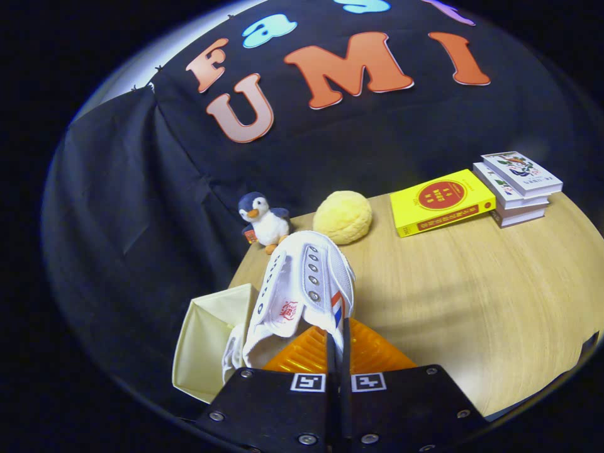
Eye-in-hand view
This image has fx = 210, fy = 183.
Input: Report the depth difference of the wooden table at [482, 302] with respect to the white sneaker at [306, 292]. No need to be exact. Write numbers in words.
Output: ninety-eight millimetres
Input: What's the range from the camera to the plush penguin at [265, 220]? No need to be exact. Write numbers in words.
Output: six hundred seventy-nine millimetres
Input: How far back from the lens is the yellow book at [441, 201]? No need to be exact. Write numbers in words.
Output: four hundred twenty millimetres
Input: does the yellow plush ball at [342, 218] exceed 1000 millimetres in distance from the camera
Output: no
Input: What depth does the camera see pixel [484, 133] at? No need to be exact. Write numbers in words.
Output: four hundred six millimetres
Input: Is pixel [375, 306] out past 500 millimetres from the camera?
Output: no
